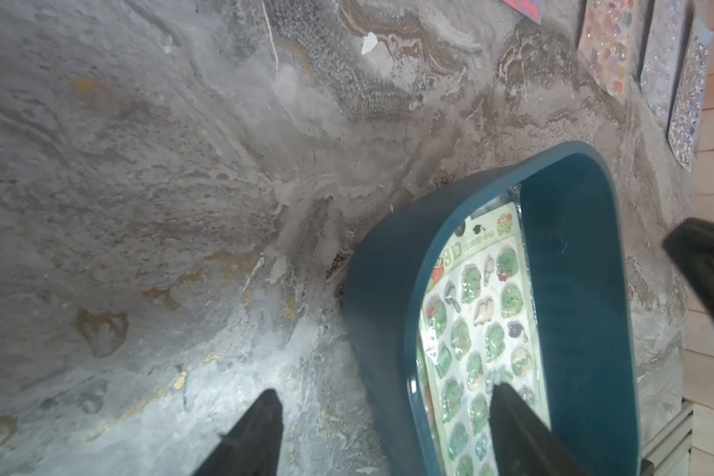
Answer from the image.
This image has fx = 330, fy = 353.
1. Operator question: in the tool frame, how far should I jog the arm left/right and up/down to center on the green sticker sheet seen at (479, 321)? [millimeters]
right 50 and down 44
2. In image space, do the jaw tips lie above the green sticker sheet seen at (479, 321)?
no
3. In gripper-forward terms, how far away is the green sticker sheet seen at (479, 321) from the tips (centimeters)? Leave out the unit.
7.4
